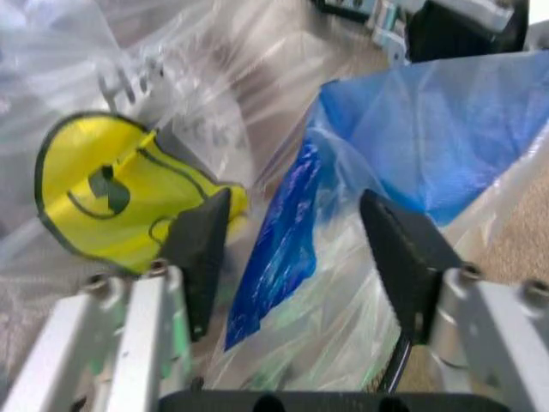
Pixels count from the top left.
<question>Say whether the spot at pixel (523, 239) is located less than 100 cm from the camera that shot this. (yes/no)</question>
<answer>Yes.</answer>
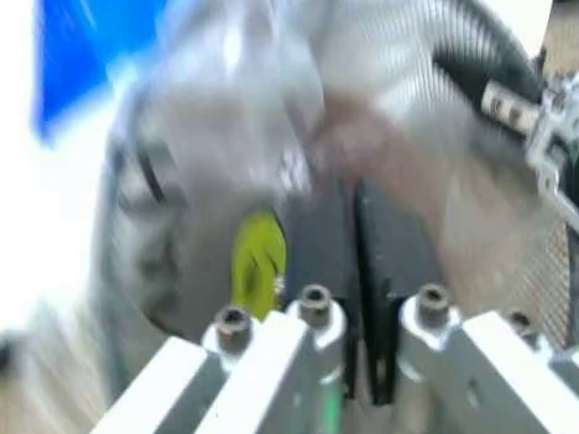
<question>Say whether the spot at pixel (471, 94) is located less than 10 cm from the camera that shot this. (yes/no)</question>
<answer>No.</answer>
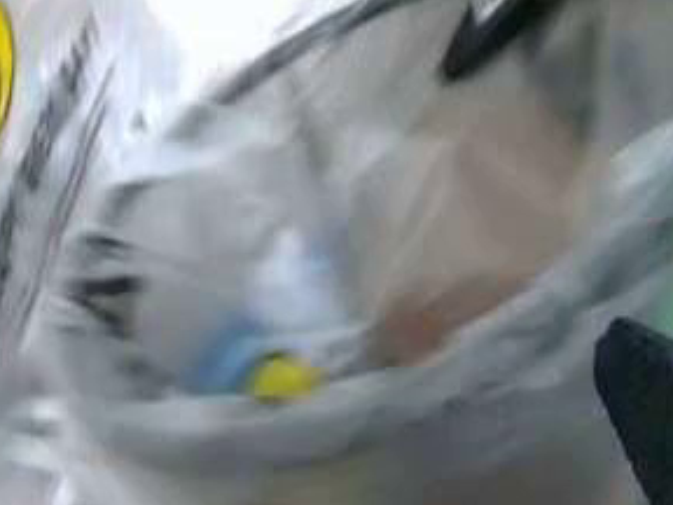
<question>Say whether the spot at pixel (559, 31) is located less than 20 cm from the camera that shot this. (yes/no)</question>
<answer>No.</answer>
